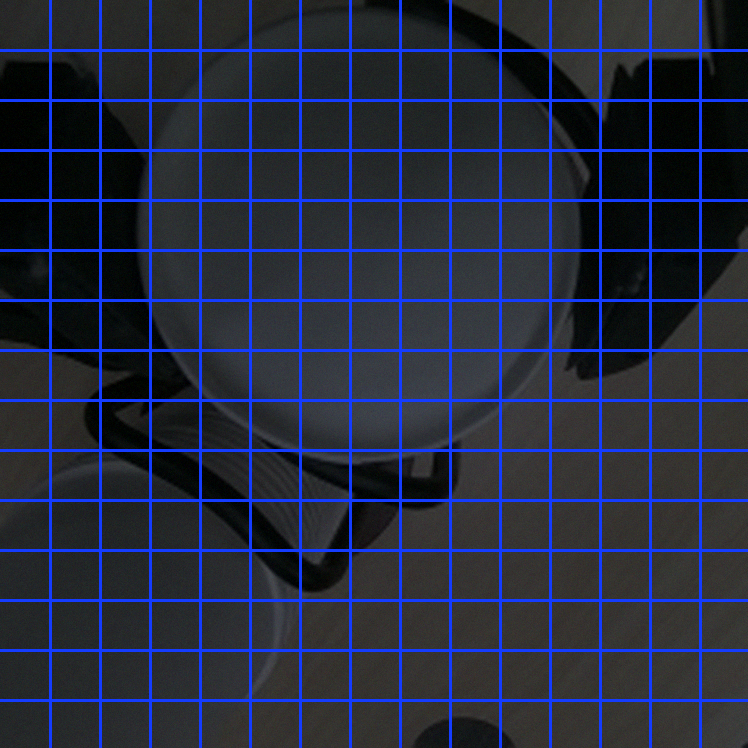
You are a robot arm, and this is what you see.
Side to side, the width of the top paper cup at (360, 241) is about 54 mm.
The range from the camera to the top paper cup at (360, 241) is 84 mm.
